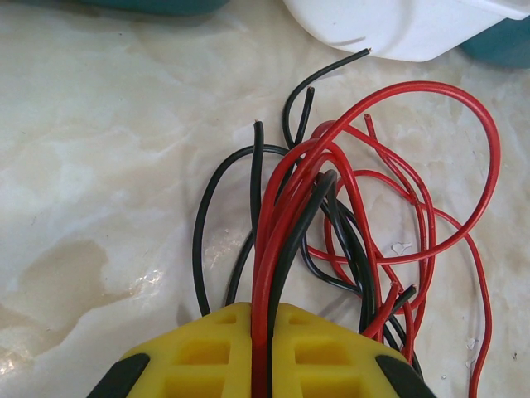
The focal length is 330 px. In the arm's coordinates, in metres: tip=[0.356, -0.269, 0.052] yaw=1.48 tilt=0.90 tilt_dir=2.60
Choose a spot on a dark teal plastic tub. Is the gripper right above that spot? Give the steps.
Dark teal plastic tub: at (503, 45)
Going straight down, the gripper lands at: (217, 318)
Offset right in the picture ≈ 0.206 m
Offset up in the picture ≈ 0.195 m
Picture right, in the arm's axes = (cos(yaw), sin(yaw)) = (cos(1.48), sin(1.48)) = (0.091, 0.996)
Picture up, in the arm's axes = (-sin(yaw), cos(yaw)) = (-0.996, 0.091)
Move = offset right × picture right + offset up × picture up = 0.206 × (0.091, 0.996) + 0.195 × (-0.996, 0.091) = (-0.175, 0.223) m
Target = tip + move = (0.356, -0.269) + (-0.175, 0.223) = (0.181, -0.046) m
Distance to move = √((-0.175)² + 0.223²) = 0.283 m
Lined up (within 0.02 m)? 0.283 ≥ 0.02, so no
